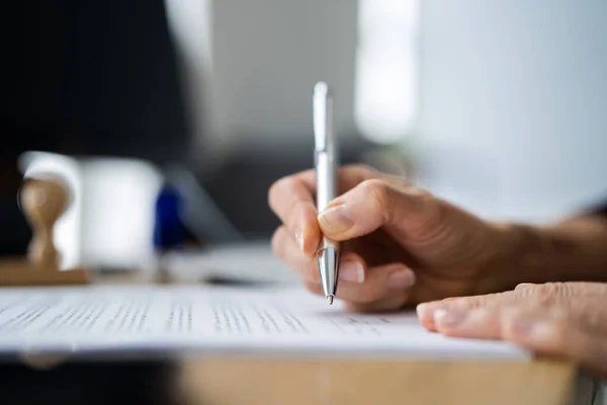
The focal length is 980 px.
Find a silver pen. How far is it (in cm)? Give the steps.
Pixel: (325, 181)
Edge pixels: (321, 82), (329, 303)
Size in the image = sqrt((329 - 321)**2 + (303 - 82)**2) = 221 px
Physical size ~ 13.1 cm
Distance from the camera = focal length * physical size / size in the image = 980 * 13.1 / 221 = 58.1 cm
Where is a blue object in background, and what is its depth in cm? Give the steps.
Pixel: (168, 220)
Edge pixels: (168, 185), (168, 249)
Size in the image = 249 - 185 = 64 px
Physical size ~ 6.2 cm
Distance from the camera = focal length * physical size / size in the image = 980 * 6.2 / 64 = 94.9 cm
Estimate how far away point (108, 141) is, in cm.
97.2
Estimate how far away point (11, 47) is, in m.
0.894
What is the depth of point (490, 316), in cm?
43.9
